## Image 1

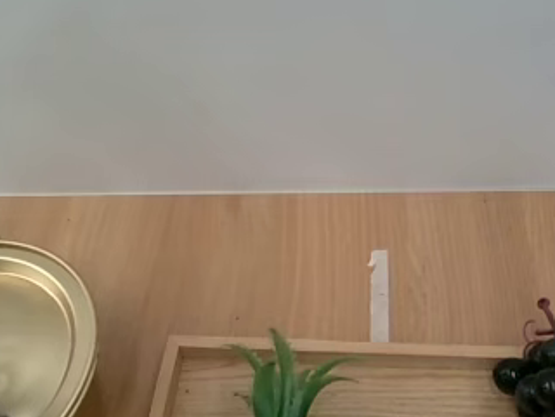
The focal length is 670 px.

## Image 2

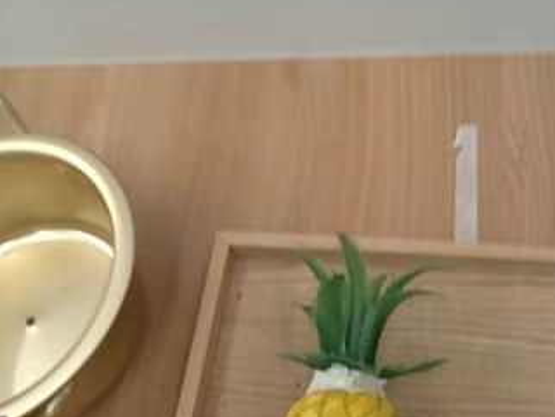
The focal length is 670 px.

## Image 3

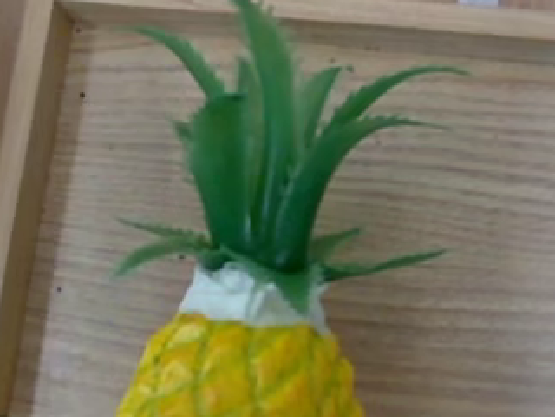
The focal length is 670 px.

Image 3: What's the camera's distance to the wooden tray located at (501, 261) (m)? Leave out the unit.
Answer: 0.185
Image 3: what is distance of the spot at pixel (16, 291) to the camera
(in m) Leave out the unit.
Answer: 0.191
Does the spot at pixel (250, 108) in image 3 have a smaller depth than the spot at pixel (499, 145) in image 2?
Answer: Yep
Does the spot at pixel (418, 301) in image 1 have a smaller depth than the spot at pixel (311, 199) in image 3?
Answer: Nope
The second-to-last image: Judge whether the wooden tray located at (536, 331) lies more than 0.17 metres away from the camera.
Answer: Yep
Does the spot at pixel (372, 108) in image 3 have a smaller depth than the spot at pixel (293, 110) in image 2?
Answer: Yep
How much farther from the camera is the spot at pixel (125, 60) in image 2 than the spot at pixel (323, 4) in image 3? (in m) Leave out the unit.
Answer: 0.291
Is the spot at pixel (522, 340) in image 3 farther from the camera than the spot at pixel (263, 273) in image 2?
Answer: Nope
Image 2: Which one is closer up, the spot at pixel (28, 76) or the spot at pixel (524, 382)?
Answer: spot at pixel (524, 382)
